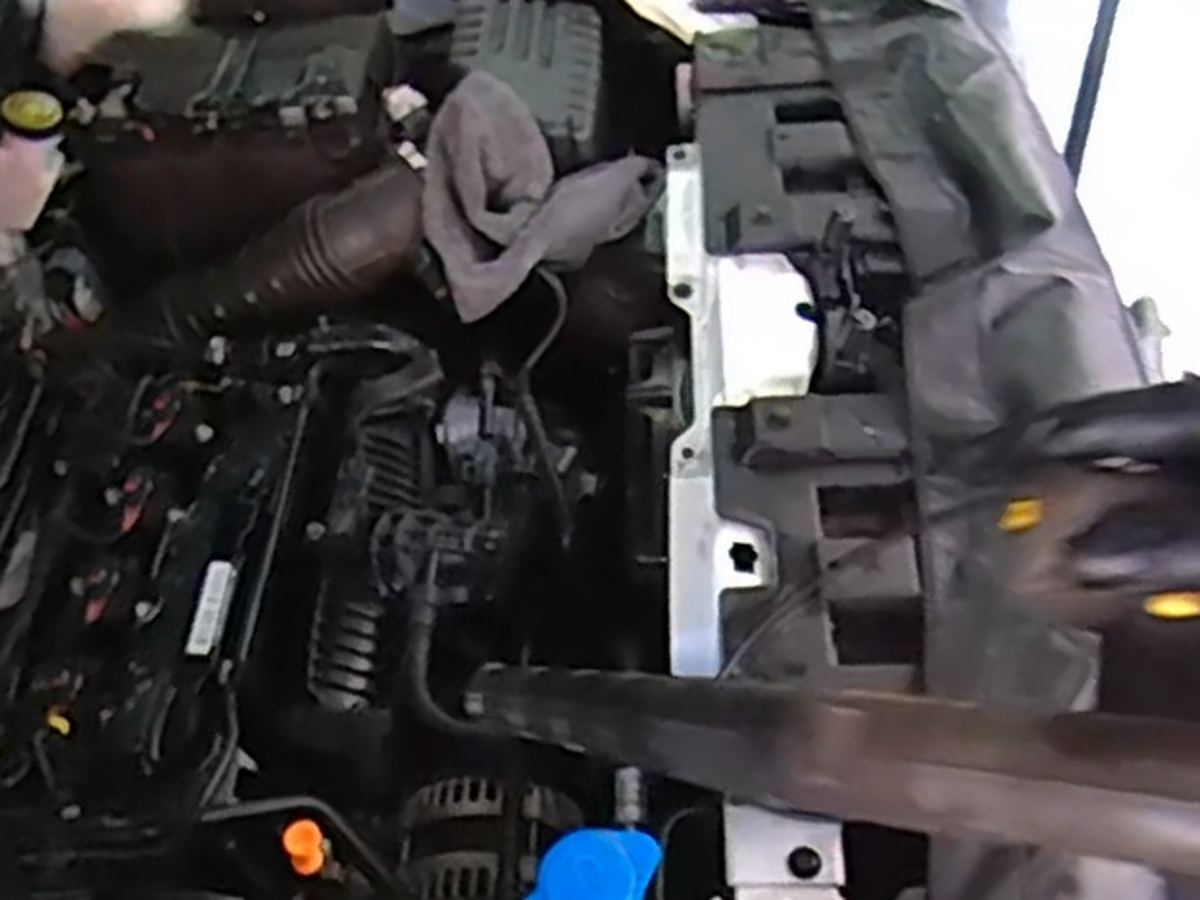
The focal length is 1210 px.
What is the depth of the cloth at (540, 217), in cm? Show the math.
Edges: (432, 119), (637, 227)
Real size ≈ 20.0 cm
Size in the image = √((637 − 432)² + (227 − 119)²) = 232 px
Distance = focal length × real size / size in the image = 1210 × 20.0 / 232 = 104.3 cm
